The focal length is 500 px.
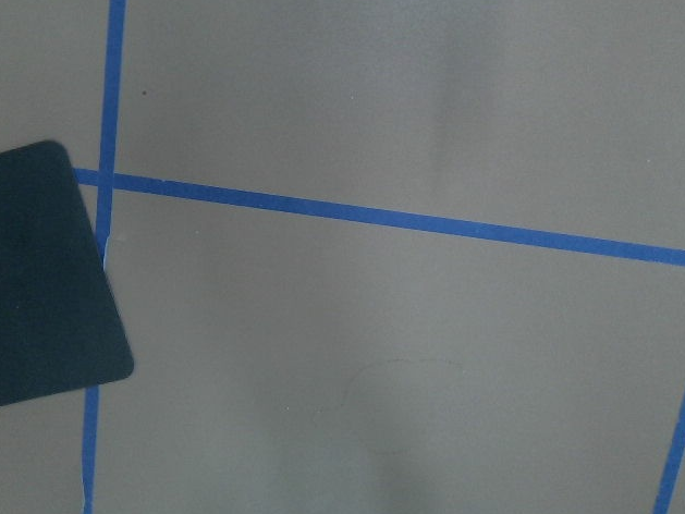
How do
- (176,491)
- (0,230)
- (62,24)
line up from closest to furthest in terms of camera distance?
(62,24), (0,230), (176,491)

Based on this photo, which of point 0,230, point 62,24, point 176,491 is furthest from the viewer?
point 176,491

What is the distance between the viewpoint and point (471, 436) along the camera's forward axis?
343 mm

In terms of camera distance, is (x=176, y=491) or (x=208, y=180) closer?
(x=208, y=180)

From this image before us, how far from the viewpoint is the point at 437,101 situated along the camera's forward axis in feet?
1.003

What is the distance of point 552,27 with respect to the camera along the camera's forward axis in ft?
0.972

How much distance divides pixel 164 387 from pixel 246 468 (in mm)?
81

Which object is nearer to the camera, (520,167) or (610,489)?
(520,167)

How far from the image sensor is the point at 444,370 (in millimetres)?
336

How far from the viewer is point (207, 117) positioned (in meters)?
0.312

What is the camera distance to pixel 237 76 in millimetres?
307

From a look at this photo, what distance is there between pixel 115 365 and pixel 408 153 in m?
0.241

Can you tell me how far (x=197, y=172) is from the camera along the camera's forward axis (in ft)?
1.044

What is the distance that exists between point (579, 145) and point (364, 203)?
0.136 meters

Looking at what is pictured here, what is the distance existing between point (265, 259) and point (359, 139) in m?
0.098

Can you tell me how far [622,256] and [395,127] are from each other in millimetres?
165

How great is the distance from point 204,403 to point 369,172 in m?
0.193

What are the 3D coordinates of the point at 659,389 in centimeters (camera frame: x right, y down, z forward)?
(21.0, 8.8, 33.3)

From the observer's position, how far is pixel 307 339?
1.100ft

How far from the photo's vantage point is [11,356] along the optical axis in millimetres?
343

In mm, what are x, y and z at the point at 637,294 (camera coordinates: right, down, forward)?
(189, 24, 323)

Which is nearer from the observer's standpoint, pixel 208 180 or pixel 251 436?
pixel 208 180

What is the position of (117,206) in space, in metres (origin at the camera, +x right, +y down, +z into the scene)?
(-0.146, -0.033, 0.324)
